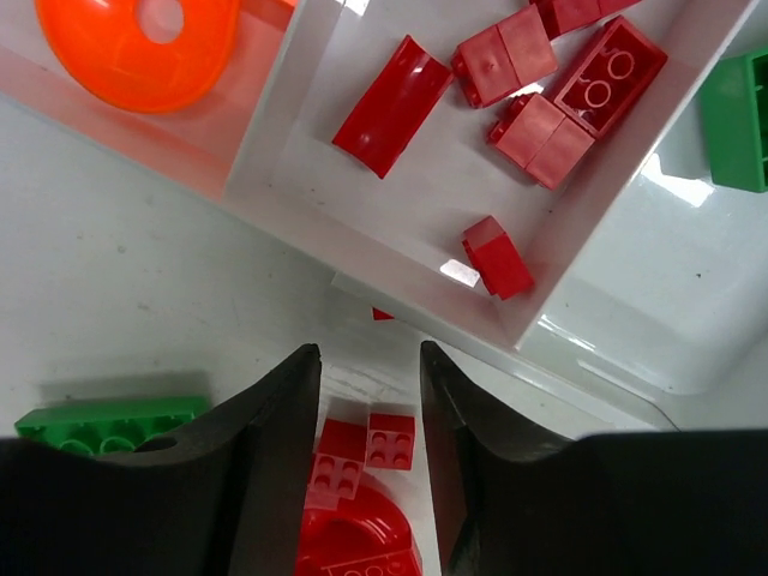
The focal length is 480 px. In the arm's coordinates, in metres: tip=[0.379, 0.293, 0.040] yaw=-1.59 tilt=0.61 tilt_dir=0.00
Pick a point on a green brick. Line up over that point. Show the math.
Green brick: pixel (735, 93)
Spot straight below the gripper: (370, 344)
Gap right in the image ~ 0.090 m
Gap up in the image ~ 0.073 m
Image right, in the arm's axes = (cos(yaw), sin(yaw)) = (cos(-1.59), sin(-1.59)) = (-0.019, -1.000)
Image up, in the arm's axes = (-sin(yaw), cos(yaw)) = (1.000, -0.019)
Move = gap right * image right + gap up * image up = 0.090 * (-0.019, -1.000) + 0.073 * (1.000, -0.019) = (0.071, -0.091) m
New position = tip + move = (0.379, 0.293) + (0.071, -0.091) = (0.450, 0.202) m
Distance to move = sqrt(0.071**2 + (-0.091)**2) = 0.115 m
Lined up already (within 0.02 m)? 0.115 >= 0.02, so no
